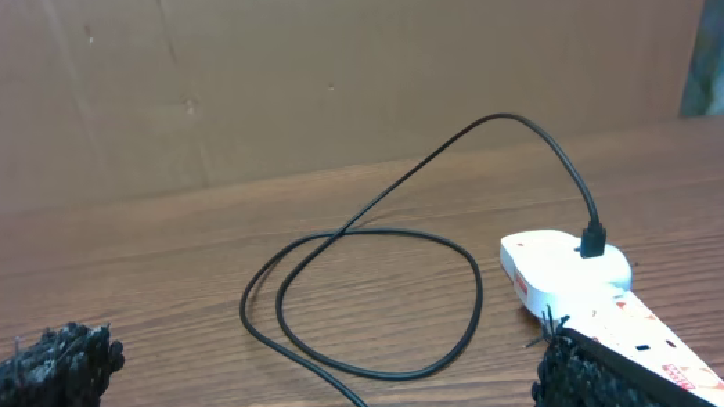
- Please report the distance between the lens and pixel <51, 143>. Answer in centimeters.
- Roughly 59.5 cm.
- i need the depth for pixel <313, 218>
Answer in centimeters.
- Roughly 52.9 cm.
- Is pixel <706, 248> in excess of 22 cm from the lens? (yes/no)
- Yes.
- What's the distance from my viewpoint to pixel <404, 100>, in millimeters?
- Roughly 603 mm.
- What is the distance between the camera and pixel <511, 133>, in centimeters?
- Roughly 63.4 cm.
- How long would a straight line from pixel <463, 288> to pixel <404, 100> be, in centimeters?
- Roughly 29.9 cm.
